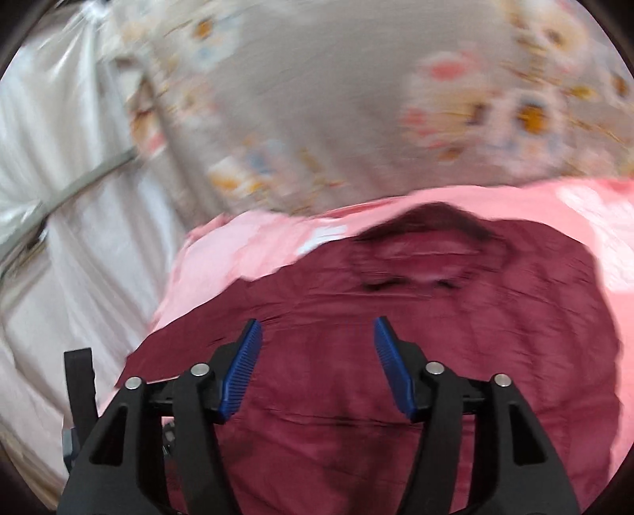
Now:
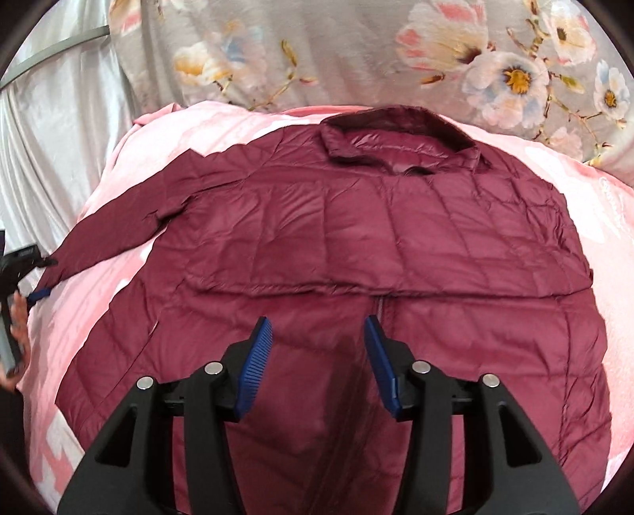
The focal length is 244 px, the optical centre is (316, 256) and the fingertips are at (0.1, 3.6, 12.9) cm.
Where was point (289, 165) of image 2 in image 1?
[328, 293]
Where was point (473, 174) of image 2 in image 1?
[495, 276]
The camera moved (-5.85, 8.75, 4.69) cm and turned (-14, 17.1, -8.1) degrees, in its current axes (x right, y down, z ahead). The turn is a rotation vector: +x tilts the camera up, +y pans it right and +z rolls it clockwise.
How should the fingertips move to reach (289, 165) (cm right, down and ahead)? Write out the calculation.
Match in image 1: (328, 293)
Lens distortion: too large to triangulate
Depth ≈ 32.4 cm
Right of the camera ≈ -3.8 cm
Down from the camera ≈ -12.9 cm
From the fingertips = (right, down, depth) - fingertips = (-3.8, -12.9, 32.4) - (0.1, 3.6, 12.9) = (-3.9, -16.5, 19.5) cm
Would the fingertips close on that exact spot? no
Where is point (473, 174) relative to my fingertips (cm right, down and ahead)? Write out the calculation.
Match in image 1: (495, 276)
Lens distortion: large, but it has little effect on this depth
Without the rotation = (495, 276) rotated by (14, -17.1, 8.1) degrees = (401, 234)
Shift in x = 401 - 473 = -72 px
Pixels from centre = 401 - 316 = 85 px
Depth = (focal length * move right - pixels from centre * move ahead) / shift = (244 * (-5.85) - 85 * 4.69) / (-72) = (-1427.4 - 398.65) / (-72) = -1826.05 / (-72) = 25.4 cm
Right of the camera ≈ 20.3 cm
Down from the camera ≈ -10.6 cm
From the fingertips = (right, down, depth) - fingertips = (20.3, -10.6, 25.4) - (0.1, 3.6, 12.9) = (20.2, -14.2, 12.5) cm
Would the fingertips close on that exact spot? no
